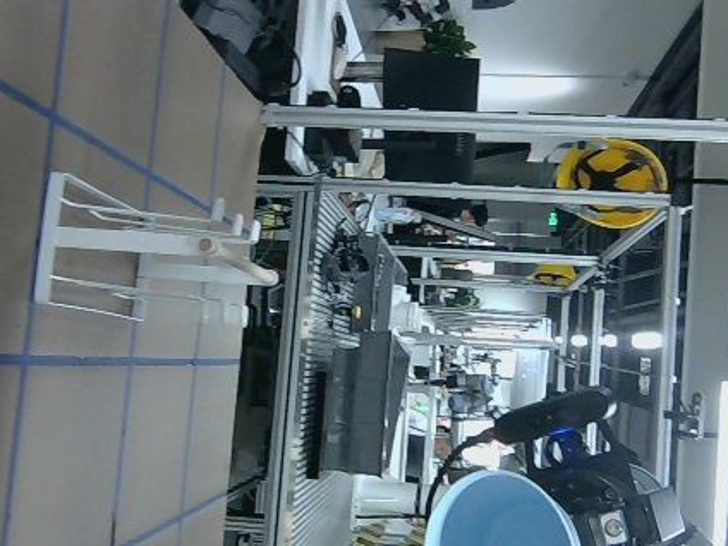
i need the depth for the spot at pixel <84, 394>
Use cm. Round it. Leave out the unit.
89
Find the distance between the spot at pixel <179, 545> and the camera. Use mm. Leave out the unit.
1207
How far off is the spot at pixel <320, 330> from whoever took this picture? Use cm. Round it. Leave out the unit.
222
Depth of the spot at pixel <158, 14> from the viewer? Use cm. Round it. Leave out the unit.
104
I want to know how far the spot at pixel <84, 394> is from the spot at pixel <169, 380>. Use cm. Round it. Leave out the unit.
25
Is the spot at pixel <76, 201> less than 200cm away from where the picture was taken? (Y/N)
Y.
